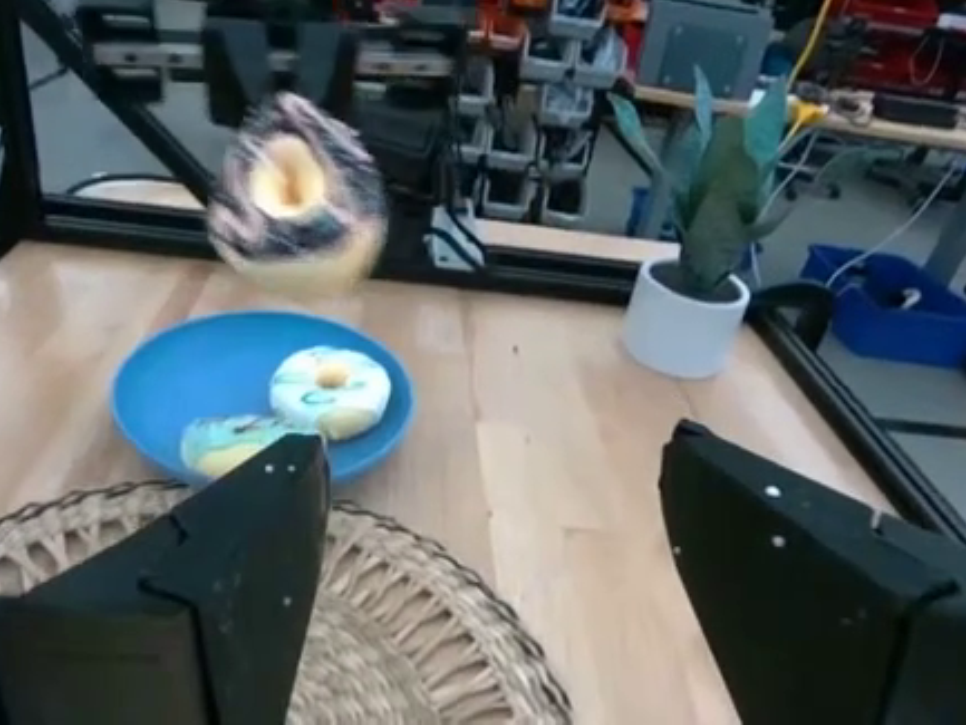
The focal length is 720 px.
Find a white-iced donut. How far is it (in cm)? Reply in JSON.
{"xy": [329, 391], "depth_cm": 47.5}
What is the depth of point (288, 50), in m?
0.340
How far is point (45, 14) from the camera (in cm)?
57.9
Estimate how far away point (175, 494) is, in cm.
42.1
